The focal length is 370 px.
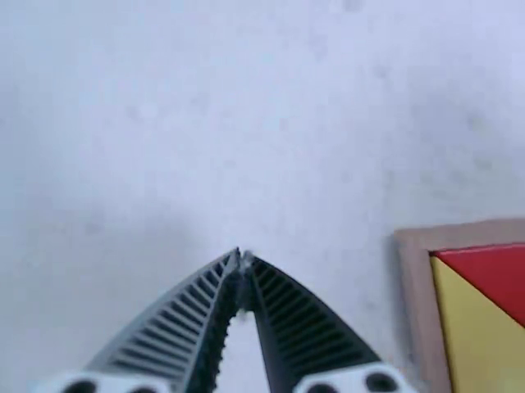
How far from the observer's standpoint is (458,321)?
0.451 feet

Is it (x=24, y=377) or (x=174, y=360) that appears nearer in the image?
(x=174, y=360)

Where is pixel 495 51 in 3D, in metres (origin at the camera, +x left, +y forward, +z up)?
(-0.103, 0.158, 0.060)

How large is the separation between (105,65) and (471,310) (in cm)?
17.1

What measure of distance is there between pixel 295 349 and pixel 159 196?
83 millimetres

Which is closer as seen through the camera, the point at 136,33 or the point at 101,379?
the point at 101,379

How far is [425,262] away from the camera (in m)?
0.140

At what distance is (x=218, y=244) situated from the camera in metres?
0.147

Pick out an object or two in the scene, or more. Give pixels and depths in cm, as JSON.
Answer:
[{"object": "tray", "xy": [413, 270], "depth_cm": 14.0}]

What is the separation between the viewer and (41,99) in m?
0.152

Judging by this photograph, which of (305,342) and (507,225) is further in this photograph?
(507,225)

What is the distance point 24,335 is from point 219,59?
5.21 inches

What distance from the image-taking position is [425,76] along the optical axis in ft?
0.512

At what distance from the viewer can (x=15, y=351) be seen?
14.1 centimetres

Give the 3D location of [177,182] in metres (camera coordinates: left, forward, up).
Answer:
(0.031, 0.149, 0.004)

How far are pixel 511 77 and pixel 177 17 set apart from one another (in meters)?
0.143

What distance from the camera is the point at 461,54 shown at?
6.20 inches

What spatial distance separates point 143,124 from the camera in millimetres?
151
